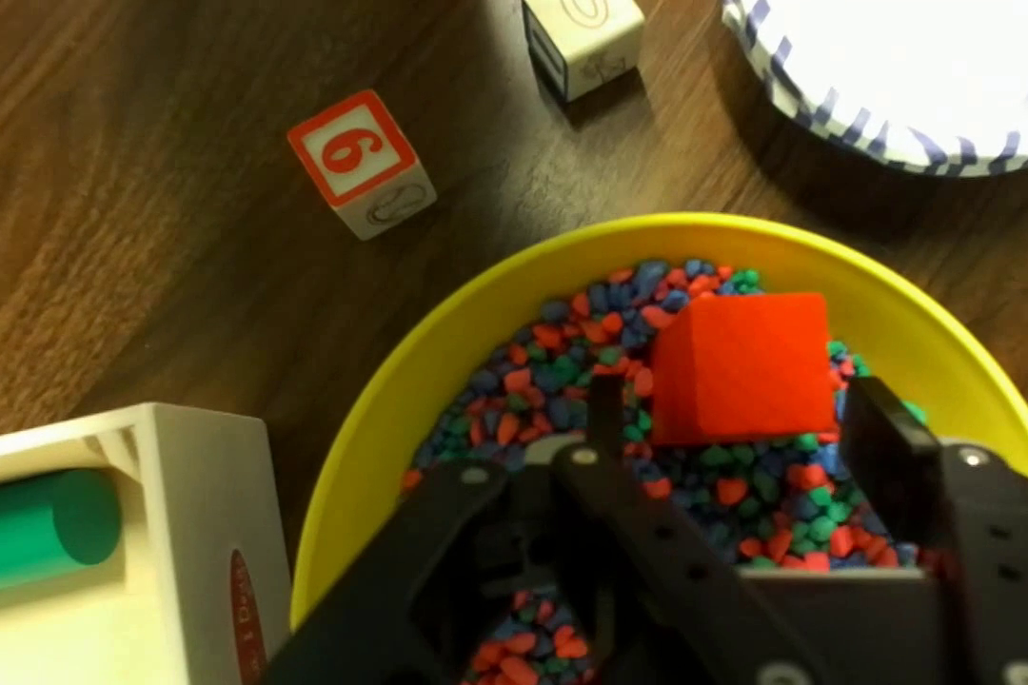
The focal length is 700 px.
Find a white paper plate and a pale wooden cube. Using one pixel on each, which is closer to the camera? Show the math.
White paper plate: at (945, 67), depth ≈ 25.2 cm
Pale wooden cube: at (586, 43), depth ≈ 22.4 cm
Depths: 22.4 < 25.2
Closer: pale wooden cube
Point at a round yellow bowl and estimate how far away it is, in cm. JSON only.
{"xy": [915, 324], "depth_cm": 17.3}
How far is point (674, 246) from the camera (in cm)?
17.5
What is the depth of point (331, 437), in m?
0.23
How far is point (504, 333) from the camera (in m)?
0.18
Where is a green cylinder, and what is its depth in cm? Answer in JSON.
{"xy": [50, 522], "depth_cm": 19.0}
